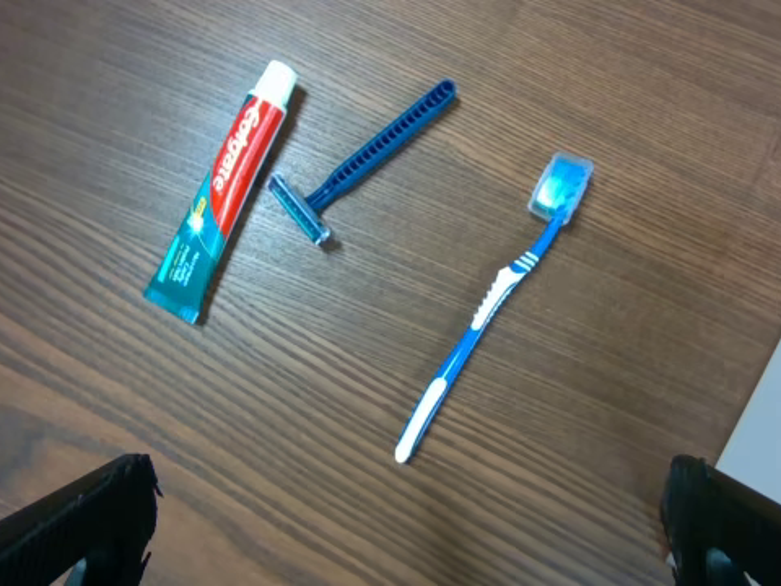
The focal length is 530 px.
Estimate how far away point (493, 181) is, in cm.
29.1
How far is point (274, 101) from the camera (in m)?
0.28
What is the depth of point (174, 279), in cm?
28.0
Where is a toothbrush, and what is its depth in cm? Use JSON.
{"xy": [565, 178], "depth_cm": 27.8}
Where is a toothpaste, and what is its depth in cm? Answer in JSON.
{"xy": [178, 285], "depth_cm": 27.9}
